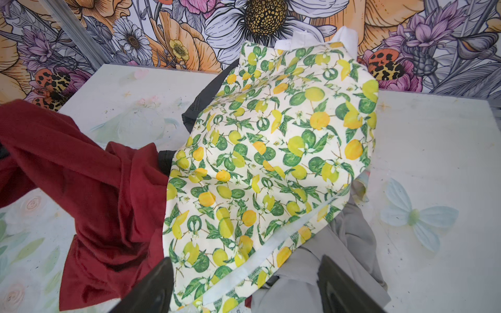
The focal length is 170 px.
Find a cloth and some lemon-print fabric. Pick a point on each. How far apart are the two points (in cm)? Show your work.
Cloth: at (107, 186), depth: about 23.0 cm
Lemon-print fabric: at (275, 153), depth: about 24.1 cm
Gap across the image: about 22.7 cm
Depth gap = 24.1 - 23.0 = 1.1 cm
Straight-line distance = sqrt(gap across the image^2 + depth gap^2) = sqrt(22.7^2 + 1.1^2) = 22.7 cm
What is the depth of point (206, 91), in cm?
42.3
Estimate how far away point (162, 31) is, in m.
0.513
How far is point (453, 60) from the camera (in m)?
0.366
